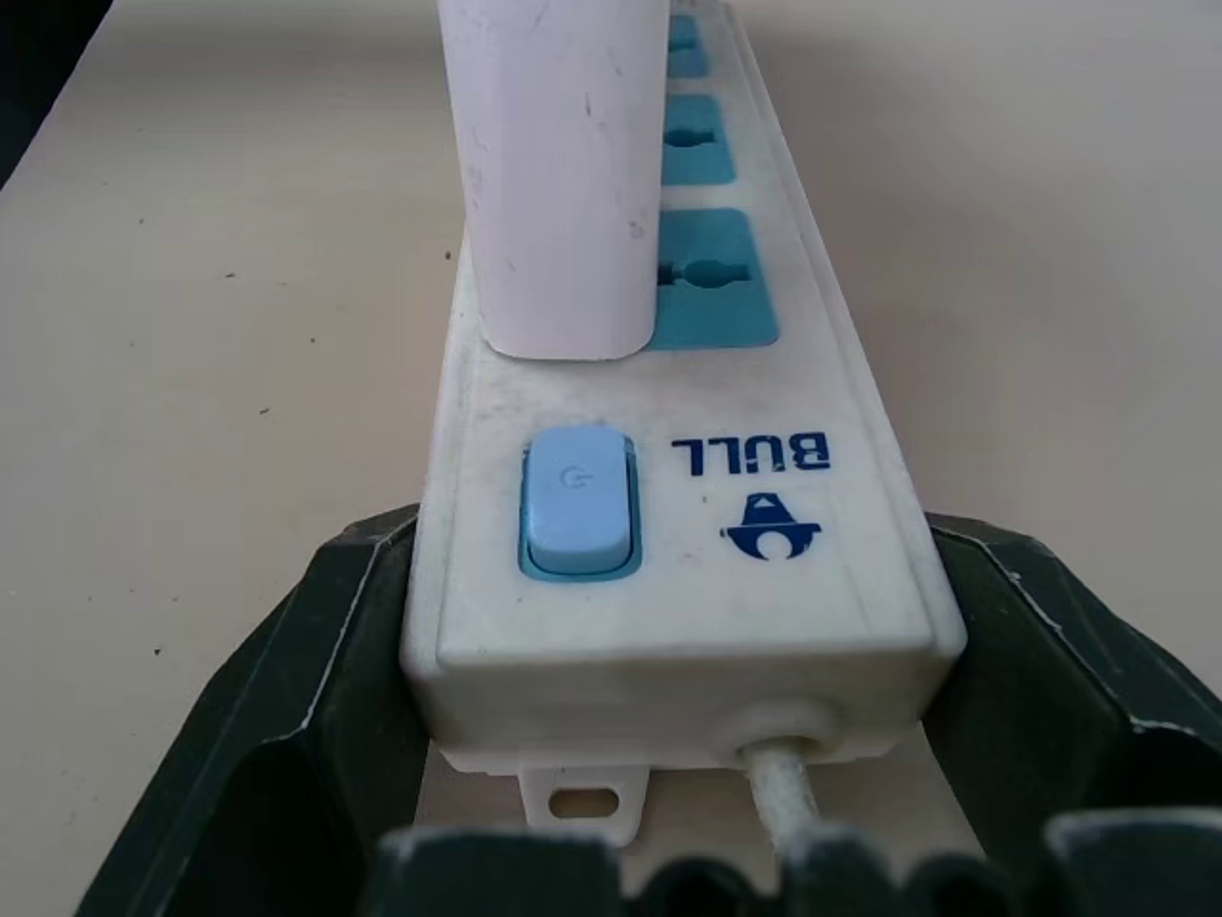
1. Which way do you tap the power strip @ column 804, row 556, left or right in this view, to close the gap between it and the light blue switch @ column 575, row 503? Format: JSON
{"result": "left"}
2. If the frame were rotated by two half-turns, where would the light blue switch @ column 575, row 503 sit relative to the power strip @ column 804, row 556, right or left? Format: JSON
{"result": "left"}
